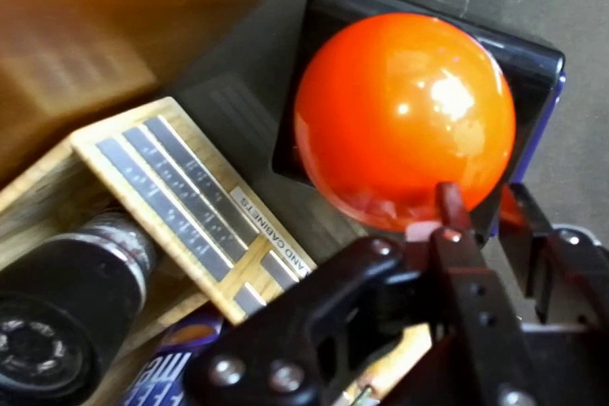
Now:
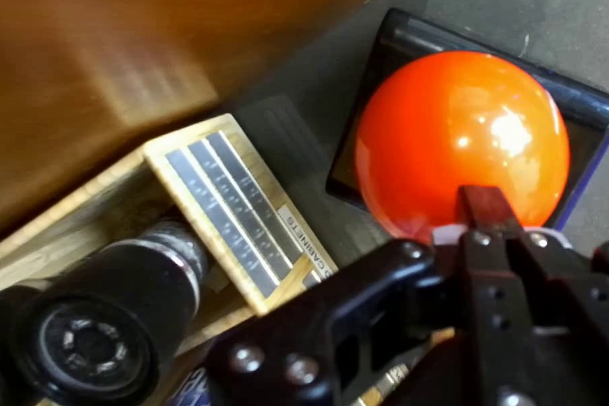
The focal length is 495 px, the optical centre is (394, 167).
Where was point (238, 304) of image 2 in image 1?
[192, 291]
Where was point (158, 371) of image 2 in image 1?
[99, 365]
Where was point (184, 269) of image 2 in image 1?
[125, 260]
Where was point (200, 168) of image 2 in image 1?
[137, 155]
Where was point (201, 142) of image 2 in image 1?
[138, 128]
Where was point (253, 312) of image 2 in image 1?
[207, 297]
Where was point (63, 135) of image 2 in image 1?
out of view
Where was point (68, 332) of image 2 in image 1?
[0, 334]
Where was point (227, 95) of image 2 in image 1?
[165, 76]
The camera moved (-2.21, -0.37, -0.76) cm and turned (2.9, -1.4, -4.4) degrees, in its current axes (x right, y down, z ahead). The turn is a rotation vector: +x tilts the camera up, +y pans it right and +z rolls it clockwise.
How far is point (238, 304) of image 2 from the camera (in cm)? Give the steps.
In image 1: (192, 291)
Lens distortion: small
Without the rotation = (192, 291) rotated by (-2.9, 1.4, 4.4) degrees = (194, 301)
Parallax in x = 194 - 238 = -44 px
Pixels from centre = 194 - 394 = -200 px
Depth = (focal length * move right - pixels from centre * move ahead) / parallax = (495 * (-2.21) - (-200) * (-0.76)) / (-44) = (-1093.95 - 152) / (-44) = -1245.95 / (-44) = 28.3 cm
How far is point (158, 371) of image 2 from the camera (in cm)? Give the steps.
In image 1: (99, 365)
Lens distortion: small
Without the rotation = (99, 365) rotated by (-2.9, 1.4, 4.4) degrees = (94, 368)
Parallax in x = 94 - 158 = -64 px
Pixels from centre = 94 - 394 = -300 px
Depth = (focal length * move right - pixels from centre * move ahead) / parallax = (495 * (-2.21) - (-300) * (-0.76)) / (-64) = (-1093.95 - 228) / (-64) = -1321.95 / (-64) = 20.7 cm
